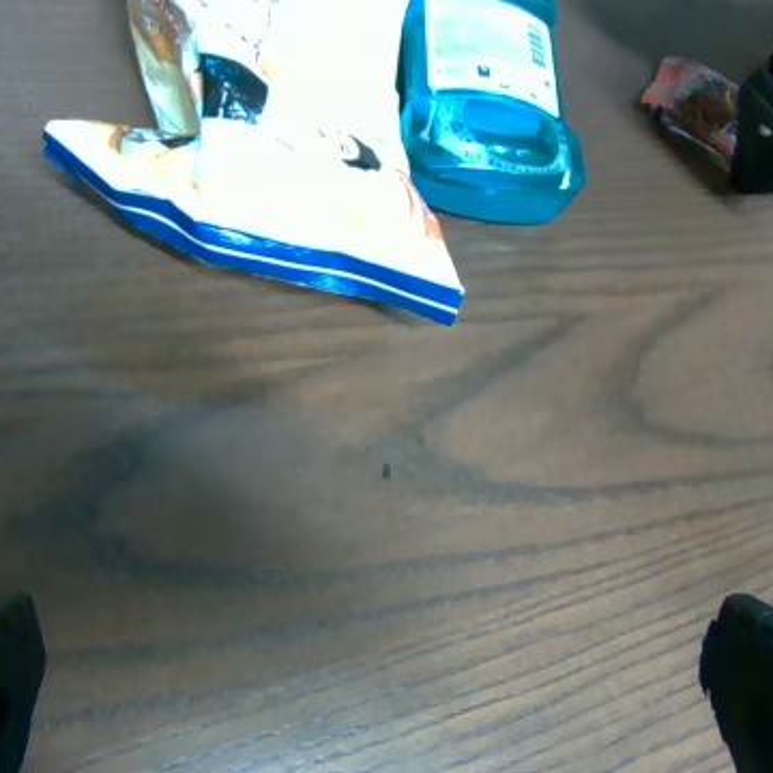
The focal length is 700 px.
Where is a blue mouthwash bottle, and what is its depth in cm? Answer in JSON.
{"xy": [497, 159], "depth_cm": 26.5}
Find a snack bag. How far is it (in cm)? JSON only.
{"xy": [263, 183], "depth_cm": 21.6}
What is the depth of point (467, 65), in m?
0.276
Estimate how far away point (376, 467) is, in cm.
23.8
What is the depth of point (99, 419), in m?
0.216
